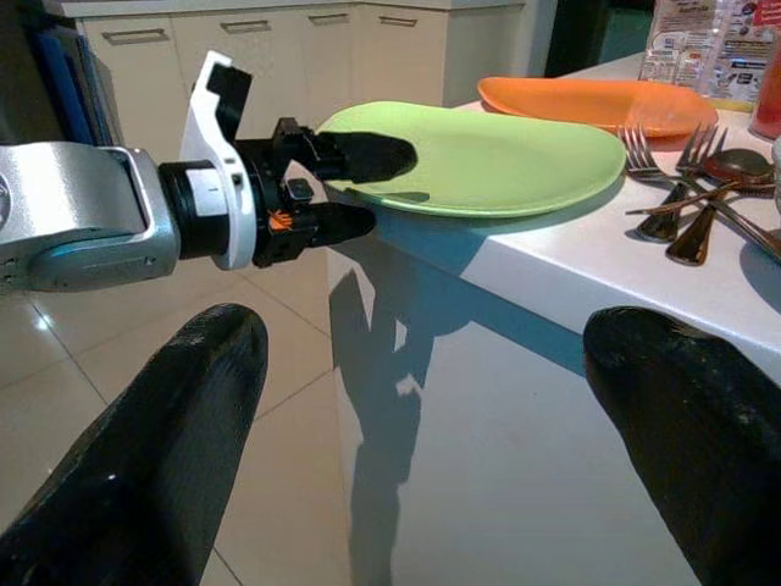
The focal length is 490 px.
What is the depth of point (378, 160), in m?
0.253
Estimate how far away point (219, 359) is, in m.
0.078
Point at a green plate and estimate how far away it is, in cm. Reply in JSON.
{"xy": [486, 165], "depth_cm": 35.2}
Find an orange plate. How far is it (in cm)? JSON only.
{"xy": [668, 110], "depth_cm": 47.0}
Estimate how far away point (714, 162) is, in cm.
33.5
